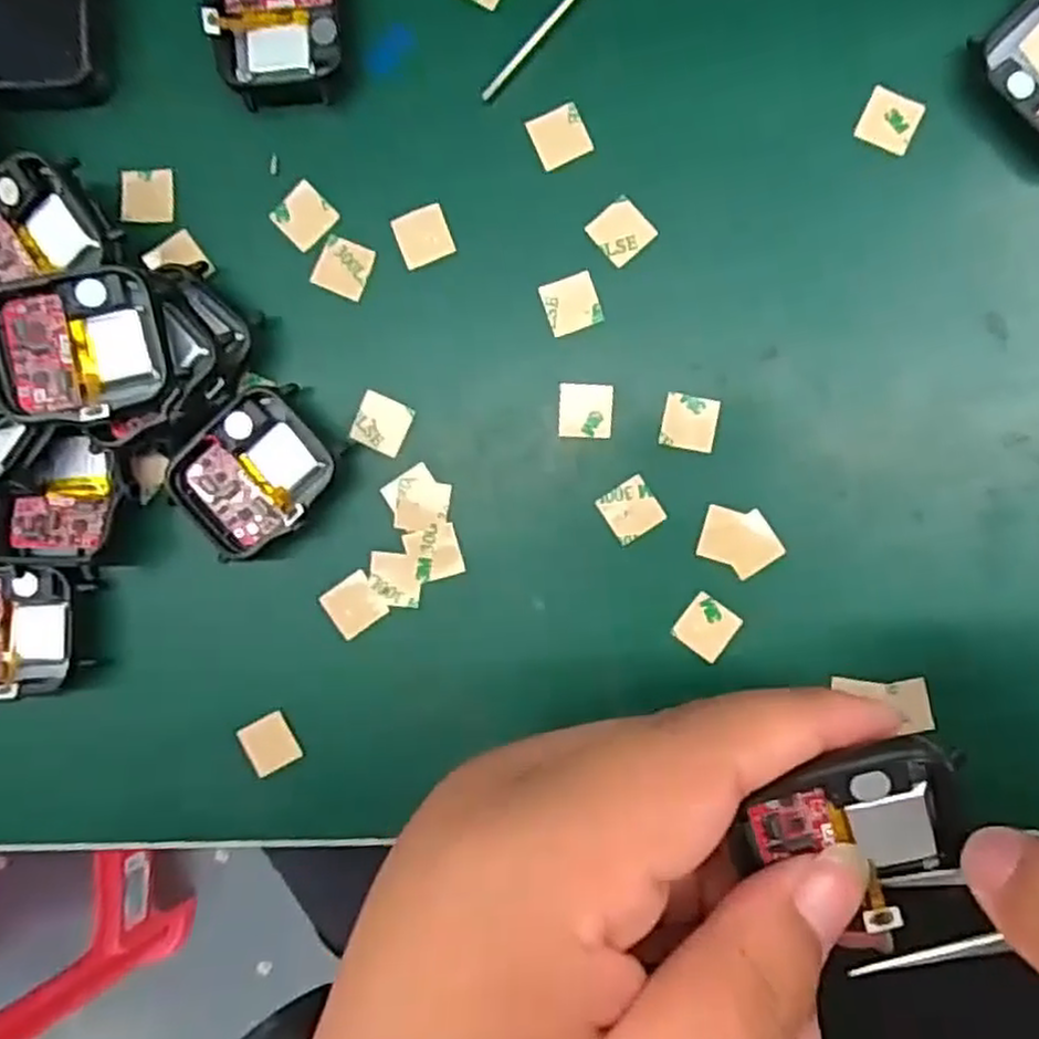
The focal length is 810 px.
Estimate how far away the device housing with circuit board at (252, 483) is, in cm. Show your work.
Edge pixels: (197, 523), (310, 426)
Actual span ≈ 4.2 cm
Span in the image = √((310 - 197)² + (523 - 426)²) = 149 px
Distance from the camera = focal length × actual span / span in the image = 810 × 4.2 / 149 = 22.8 cm
